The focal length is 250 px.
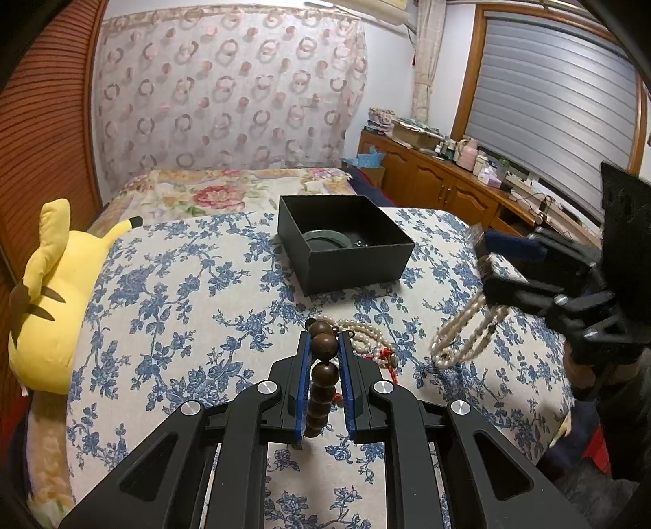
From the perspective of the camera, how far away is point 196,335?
201 mm

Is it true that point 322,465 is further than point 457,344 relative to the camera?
No

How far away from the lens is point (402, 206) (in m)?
1.824

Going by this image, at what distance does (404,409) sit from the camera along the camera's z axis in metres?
0.066

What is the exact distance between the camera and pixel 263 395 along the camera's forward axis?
74mm

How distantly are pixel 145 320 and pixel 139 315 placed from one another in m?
0.011

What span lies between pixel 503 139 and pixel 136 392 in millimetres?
2184

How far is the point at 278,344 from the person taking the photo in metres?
0.213

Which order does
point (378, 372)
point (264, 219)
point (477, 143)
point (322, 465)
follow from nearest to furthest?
point (378, 372) < point (322, 465) < point (264, 219) < point (477, 143)

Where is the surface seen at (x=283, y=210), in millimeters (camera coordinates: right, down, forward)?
(-50, -81, 294)

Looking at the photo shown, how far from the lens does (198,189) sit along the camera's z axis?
3.543 ft

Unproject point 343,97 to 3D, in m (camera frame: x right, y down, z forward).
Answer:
(0.162, -1.573, 1.786)

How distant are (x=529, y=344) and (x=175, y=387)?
41.2 cm

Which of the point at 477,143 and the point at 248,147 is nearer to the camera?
the point at 477,143

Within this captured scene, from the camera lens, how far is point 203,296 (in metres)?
0.236

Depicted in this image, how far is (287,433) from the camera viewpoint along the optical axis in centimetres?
6.5

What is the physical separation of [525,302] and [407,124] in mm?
1942

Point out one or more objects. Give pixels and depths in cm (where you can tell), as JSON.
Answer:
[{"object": "cluttered wooden cabinet", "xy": [446, 183], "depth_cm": 142.5}, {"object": "pearls", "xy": [463, 329]}, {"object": "yellow plush toy", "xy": [49, 301]}, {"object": "green jade bangle", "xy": [325, 240]}, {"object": "blue floral bedspread", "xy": [183, 310], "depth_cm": 21.8}, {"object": "open black box", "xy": [346, 244]}]
